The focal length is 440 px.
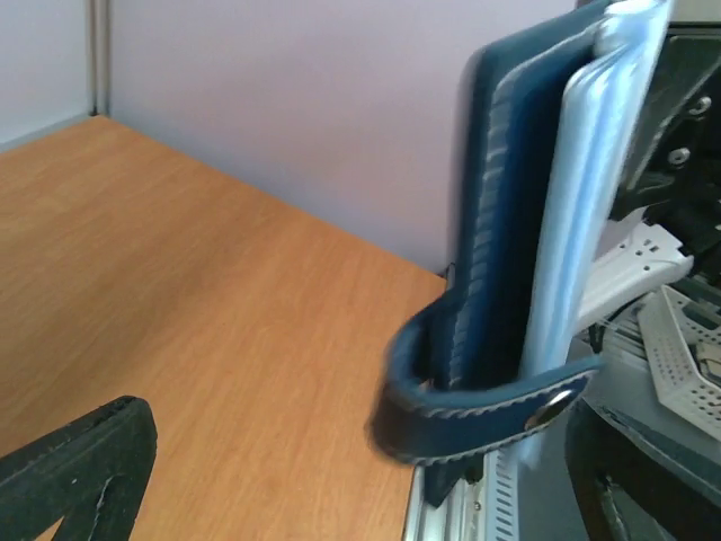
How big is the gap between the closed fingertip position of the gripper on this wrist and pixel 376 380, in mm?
497

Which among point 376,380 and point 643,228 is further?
point 376,380

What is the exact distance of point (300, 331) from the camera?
23.32 inches

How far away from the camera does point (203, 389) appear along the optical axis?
0.485m

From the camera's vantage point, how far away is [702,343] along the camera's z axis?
88.1 cm

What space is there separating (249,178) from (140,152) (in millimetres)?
188

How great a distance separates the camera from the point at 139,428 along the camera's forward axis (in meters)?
0.089

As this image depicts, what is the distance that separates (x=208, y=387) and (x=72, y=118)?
1.940 feet

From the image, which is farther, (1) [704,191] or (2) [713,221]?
(2) [713,221]

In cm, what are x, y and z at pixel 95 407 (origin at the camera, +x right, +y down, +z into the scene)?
(-25.9, 13.9, 43.2)

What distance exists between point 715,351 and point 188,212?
1.021 metres

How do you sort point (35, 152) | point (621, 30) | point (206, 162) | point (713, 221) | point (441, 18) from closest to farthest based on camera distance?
point (621, 30), point (713, 221), point (441, 18), point (35, 152), point (206, 162)

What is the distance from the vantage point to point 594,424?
0.083 metres

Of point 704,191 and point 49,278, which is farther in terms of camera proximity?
point 49,278

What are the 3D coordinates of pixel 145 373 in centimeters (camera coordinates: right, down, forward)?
(-22.9, 11.5, 47.5)

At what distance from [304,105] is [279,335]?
0.383 metres

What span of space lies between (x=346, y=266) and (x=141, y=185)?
1.151ft

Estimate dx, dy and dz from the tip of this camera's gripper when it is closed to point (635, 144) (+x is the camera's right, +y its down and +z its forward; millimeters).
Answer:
(96, -76, 56)

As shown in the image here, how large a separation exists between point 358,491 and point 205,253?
38.2 cm

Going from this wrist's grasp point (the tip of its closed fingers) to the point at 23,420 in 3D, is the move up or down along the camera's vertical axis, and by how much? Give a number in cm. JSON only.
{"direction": "down", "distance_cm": 10.7}

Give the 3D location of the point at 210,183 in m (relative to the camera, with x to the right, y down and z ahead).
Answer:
(-0.255, -0.146, 0.764)

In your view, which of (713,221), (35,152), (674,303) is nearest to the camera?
(713,221)

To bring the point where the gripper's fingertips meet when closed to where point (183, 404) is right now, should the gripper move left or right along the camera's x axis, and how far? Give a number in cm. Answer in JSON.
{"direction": "left", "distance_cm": 18.5}

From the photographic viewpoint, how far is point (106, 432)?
0.078m

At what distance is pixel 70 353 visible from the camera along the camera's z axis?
0.462 metres

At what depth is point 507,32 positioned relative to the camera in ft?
1.948

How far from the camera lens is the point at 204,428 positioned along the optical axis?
17.90 inches
